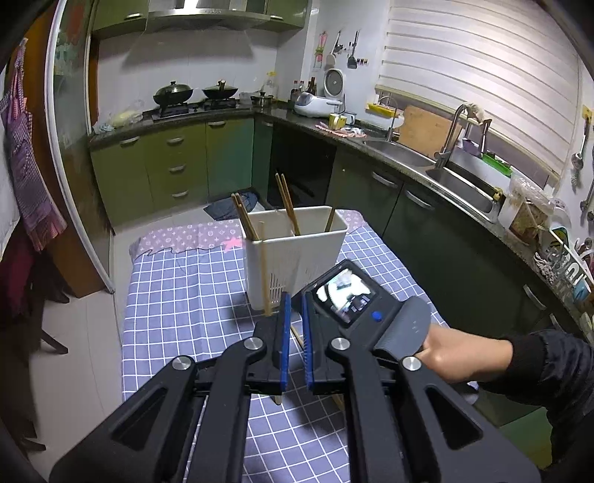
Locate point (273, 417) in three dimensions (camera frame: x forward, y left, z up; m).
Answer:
(0.241, 0.029, -0.233)

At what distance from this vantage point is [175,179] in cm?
151.5

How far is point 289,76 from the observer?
1.734 m

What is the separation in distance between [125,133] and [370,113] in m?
1.703

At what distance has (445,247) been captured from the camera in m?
0.750

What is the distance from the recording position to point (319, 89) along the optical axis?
5.306ft

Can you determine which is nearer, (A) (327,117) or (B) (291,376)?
(B) (291,376)

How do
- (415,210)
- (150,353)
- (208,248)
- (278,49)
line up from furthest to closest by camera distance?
1. (278,49)
2. (415,210)
3. (208,248)
4. (150,353)

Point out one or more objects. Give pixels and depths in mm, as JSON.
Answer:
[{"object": "white utensil holder", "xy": [297, 256], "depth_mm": 308}, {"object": "checked tabletop", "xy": [178, 297], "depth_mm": 369}, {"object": "sixth chopstick", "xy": [263, 268], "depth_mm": 301}]

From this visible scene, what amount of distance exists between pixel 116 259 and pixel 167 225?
502mm

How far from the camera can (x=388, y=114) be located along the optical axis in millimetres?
1267

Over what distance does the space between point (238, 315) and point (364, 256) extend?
1.024 feet

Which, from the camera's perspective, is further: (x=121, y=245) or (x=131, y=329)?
(x=121, y=245)

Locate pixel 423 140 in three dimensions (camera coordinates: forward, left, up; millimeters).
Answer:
(1112, -767, 612)

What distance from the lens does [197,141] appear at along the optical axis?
144.1cm

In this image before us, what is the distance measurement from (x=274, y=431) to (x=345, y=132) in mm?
1264

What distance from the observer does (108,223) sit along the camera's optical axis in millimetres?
1375

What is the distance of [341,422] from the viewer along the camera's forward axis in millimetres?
241
